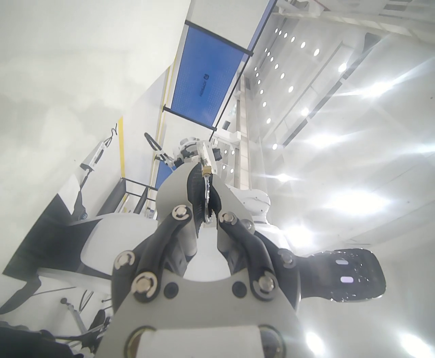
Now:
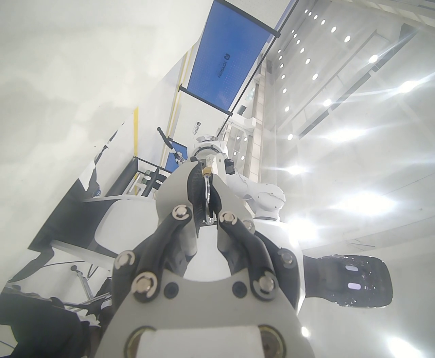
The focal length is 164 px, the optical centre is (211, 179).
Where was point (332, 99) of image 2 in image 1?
[309, 108]
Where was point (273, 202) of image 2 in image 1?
[258, 206]
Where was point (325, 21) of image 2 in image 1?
[294, 38]
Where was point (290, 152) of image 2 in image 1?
[276, 161]
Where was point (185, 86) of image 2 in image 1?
[169, 106]
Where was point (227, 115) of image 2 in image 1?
[212, 130]
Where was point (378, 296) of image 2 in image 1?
[372, 287]
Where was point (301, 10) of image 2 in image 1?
[271, 30]
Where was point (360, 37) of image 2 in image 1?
[328, 50]
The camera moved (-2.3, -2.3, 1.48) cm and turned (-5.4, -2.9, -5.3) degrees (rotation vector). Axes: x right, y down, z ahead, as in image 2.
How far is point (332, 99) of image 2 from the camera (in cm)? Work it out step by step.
Match in image 1: (309, 108)
Lens distortion: too large to triangulate
Depth: about 427.3 cm
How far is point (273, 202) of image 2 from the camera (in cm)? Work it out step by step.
Match in image 1: (258, 206)
Lens distortion: small
Without the rotation = (258, 206) rotated by (5.4, 2.9, 5.3) degrees = (264, 195)
Parallax in x = 264 - 273 = -9 px, too small to triangulate
Depth: about 65.4 cm
